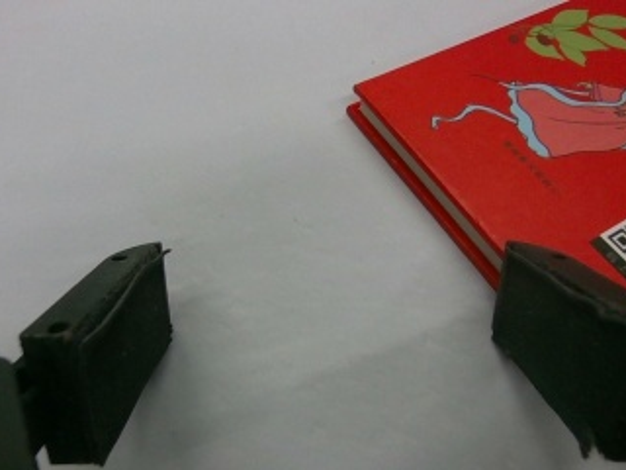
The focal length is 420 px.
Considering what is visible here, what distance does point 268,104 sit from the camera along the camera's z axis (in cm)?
13.6

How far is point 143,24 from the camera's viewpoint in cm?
15.4

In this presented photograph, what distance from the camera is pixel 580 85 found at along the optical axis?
127 mm

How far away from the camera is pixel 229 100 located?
13.7 cm

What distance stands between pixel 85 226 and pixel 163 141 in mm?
34

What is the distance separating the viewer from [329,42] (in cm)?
15.2

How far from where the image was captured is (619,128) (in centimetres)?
11.9

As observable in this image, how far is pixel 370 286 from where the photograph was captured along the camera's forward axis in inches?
4.21

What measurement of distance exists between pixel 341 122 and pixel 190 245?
0.198 ft

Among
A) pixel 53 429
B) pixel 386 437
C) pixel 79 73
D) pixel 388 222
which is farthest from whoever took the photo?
pixel 79 73

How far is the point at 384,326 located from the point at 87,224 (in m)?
0.083

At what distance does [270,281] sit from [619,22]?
5.64 inches

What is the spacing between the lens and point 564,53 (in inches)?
5.29

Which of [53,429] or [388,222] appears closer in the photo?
[53,429]

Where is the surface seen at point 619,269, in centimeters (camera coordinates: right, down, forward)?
(6.9, 0.8, 9.8)

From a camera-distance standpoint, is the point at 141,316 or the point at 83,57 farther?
the point at 83,57

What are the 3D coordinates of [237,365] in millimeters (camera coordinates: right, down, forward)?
(-17, 30, 97)
